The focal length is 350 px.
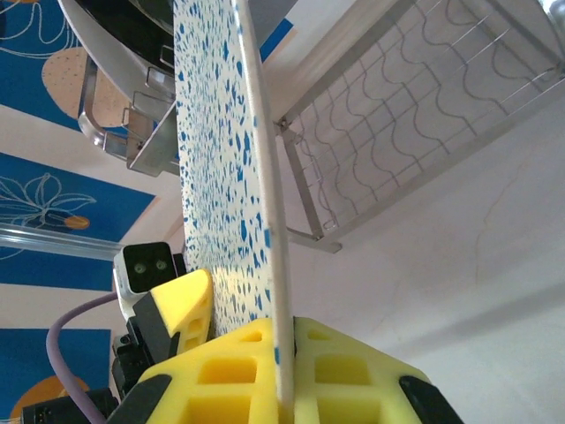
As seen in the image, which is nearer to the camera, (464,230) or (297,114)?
(464,230)

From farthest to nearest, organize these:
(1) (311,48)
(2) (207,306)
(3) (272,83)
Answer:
(3) (272,83) > (1) (311,48) > (2) (207,306)

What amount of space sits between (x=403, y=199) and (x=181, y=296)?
40.5 centimetres

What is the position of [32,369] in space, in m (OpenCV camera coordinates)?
(-0.554, 0.351, 0.765)

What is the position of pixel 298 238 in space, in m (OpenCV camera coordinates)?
(0.027, 0.039, 0.525)

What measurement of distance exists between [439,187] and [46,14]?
0.634 meters

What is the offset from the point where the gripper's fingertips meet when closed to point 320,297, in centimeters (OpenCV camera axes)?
(6.7, 11.2, 49.9)

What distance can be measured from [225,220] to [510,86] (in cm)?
42.7

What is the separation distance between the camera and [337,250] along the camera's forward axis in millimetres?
587

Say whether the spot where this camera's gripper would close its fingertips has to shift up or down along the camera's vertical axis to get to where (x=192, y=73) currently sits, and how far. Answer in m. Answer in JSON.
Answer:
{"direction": "up", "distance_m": 0.107}

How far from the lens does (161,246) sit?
296mm

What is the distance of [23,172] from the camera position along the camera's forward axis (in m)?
0.749

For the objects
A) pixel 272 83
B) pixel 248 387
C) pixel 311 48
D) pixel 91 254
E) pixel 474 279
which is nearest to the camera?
pixel 248 387

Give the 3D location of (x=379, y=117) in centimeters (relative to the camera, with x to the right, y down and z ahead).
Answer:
(15.5, -14.8, 54.5)

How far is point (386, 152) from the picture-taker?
0.523 metres

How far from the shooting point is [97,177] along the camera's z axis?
810mm

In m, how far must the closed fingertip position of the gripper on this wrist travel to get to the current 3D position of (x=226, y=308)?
0.084

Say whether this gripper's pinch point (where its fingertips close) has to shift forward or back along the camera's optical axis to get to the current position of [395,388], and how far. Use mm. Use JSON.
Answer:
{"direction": "back", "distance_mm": 35}

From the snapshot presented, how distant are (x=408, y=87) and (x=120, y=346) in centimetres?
49.7

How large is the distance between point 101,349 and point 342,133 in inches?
31.33

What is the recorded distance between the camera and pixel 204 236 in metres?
0.207

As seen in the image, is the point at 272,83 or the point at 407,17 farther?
the point at 272,83

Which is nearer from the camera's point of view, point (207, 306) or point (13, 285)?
point (207, 306)

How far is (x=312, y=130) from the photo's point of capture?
65.2cm

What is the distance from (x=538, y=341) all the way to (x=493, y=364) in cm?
5.4

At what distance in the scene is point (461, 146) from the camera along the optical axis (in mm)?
435

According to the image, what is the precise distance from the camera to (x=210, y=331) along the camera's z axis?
21.3 centimetres
